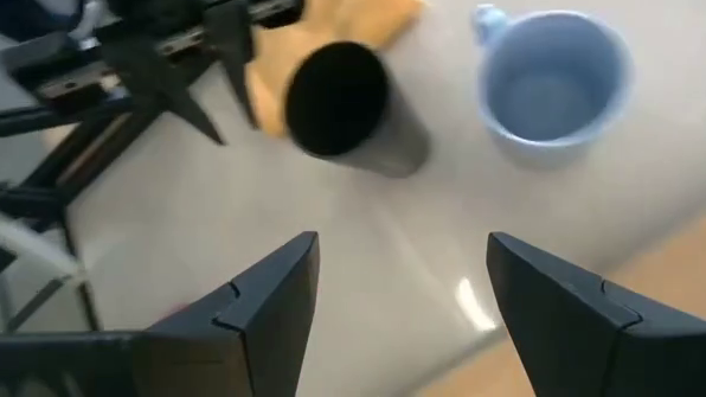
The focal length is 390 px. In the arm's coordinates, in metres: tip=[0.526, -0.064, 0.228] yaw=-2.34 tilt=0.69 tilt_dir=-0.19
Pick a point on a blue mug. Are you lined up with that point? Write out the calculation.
Blue mug: pixel (553, 77)
Going straight down, the gripper lands at: (508, 260)
Error right in the picture: about 0.046 m
Error up in the picture: about 0.145 m
Picture right, in the arm's axes = (cos(yaw), sin(yaw)) = (cos(-2.34), sin(-2.34)) = (-0.696, -0.718)
Picture up, in the arm's axes = (-sin(yaw), cos(yaw)) = (0.718, -0.696)
Move = error right * picture right + error up * picture up = 0.046 * (-0.696, -0.718) + 0.145 * (0.718, -0.696) = (0.072, -0.134) m
Target = tip + move = (0.526, -0.064) + (0.072, -0.134) = (0.598, -0.198) m
Length of the move = sqrt(0.072^2 + (-0.134)^2) = 0.152 m
Lined up (within 0.02 m)? 0.152 >= 0.02, so no
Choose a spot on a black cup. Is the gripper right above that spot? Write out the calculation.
Black cup: pixel (353, 125)
Going straight down, the gripper lands at: (508, 260)
Error right in the picture: about -0.109 m
Error up in the picture: about 0.110 m
Picture right, in the arm's axes = (cos(yaw), sin(yaw)) = (cos(-2.34), sin(-2.34)) = (-0.696, -0.718)
Picture up, in the arm's axes = (-sin(yaw), cos(yaw)) = (0.718, -0.696)
Move = error right * picture right + error up * picture up = -0.109 * (-0.696, -0.718) + 0.110 * (0.718, -0.696) = (0.155, 0.002) m
Target = tip + move = (0.526, -0.064) + (0.155, 0.002) = (0.681, -0.062) m
Length of the move = sqrt(0.155^2 + 0.002^2) = 0.155 m
Lined up (within 0.02 m)? 0.155 >= 0.02, so no
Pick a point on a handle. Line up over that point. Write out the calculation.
Handle: pixel (488, 19)
Going straight down, the gripper lands at: (508, 260)
Error right in the picture: about 0.008 m (as if seen from straight overhead; perspective puts the point's pixel left of the landing spot)
Error up in the picture: about 0.159 m
Picture right, in the arm's axes = (cos(yaw), sin(yaw)) = (cos(-2.34), sin(-2.34)) = (-0.696, -0.718)
Picture up, in the arm's axes = (-sin(yaw), cos(yaw)) = (0.718, -0.696)
Move = error right * picture right + error up * picture up = 0.008 * (-0.696, -0.718) + 0.159 * (0.718, -0.696) = (0.109, -0.116) m
Target = tip + move = (0.526, -0.064) + (0.109, -0.116) = (0.635, -0.180) m
Length of the move = sqrt(0.109^2 + (-0.116)^2) = 0.159 m
Lined up to begin with (within 0.02 m)? 0.159 >= 0.02, so no
